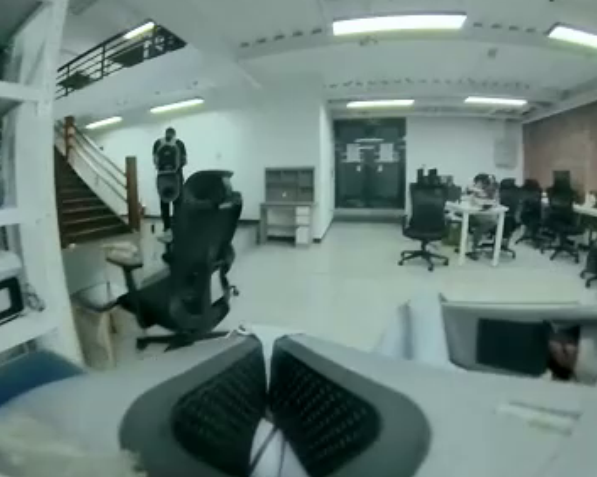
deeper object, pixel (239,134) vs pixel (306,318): Pixel (239,134)
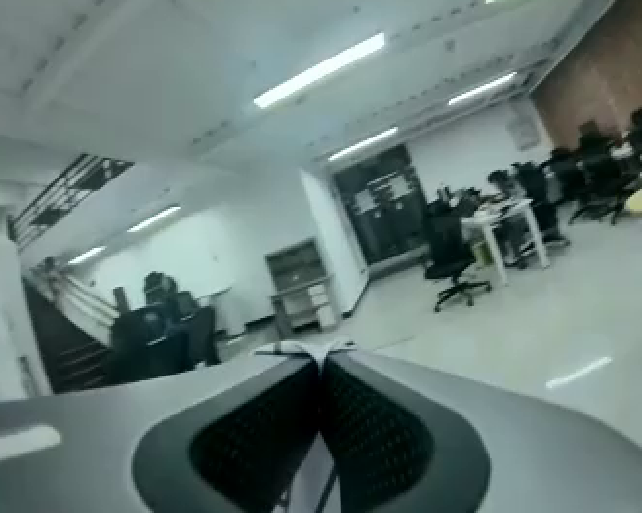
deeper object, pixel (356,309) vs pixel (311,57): Pixel (356,309)
